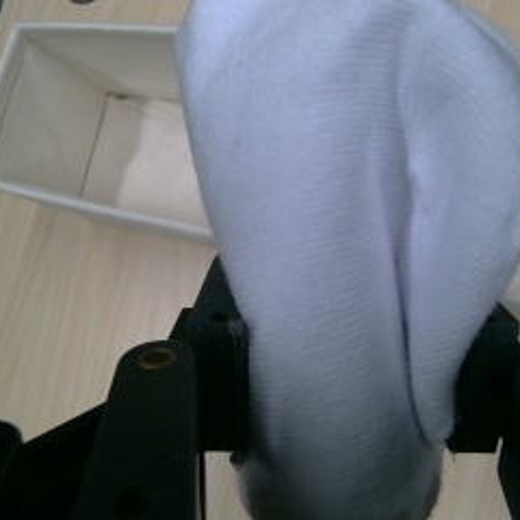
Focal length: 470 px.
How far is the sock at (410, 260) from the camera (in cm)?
7.6
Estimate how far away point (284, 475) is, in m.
0.080
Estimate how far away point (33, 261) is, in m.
0.381
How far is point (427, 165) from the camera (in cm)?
7.4
